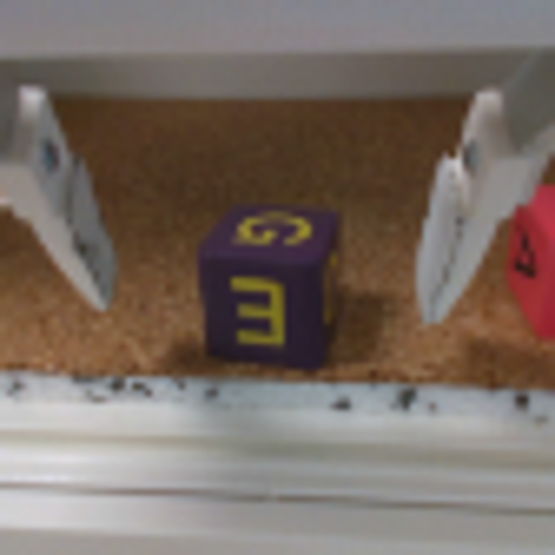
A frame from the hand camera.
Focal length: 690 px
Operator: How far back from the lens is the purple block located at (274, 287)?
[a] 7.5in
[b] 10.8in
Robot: [a] 7.5in
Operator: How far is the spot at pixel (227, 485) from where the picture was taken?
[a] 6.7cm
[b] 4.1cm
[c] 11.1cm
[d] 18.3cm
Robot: [d] 18.3cm
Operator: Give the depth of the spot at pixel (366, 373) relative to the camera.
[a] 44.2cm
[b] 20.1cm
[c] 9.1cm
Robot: [b] 20.1cm
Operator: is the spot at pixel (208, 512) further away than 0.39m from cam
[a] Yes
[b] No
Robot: [b] No
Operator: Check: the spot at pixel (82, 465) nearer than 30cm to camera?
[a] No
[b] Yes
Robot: [b] Yes
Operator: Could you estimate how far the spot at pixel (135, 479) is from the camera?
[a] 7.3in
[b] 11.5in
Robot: [a] 7.3in
